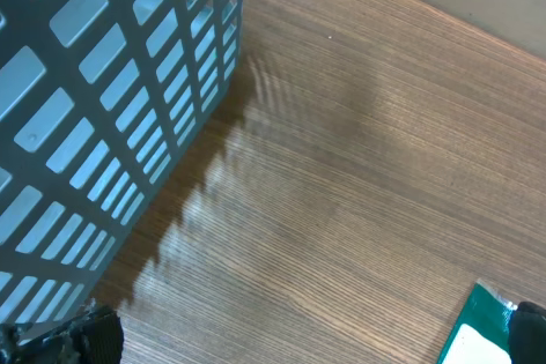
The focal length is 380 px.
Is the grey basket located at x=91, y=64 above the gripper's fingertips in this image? Yes.
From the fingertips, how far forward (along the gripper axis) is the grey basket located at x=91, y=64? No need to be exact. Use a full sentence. Counting only the direction the gripper points, the grey basket located at x=91, y=64 is ahead of the jaw tips by 9 cm.
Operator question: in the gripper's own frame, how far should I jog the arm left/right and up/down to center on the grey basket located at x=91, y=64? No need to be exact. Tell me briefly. Move 9 cm left and 5 cm up.
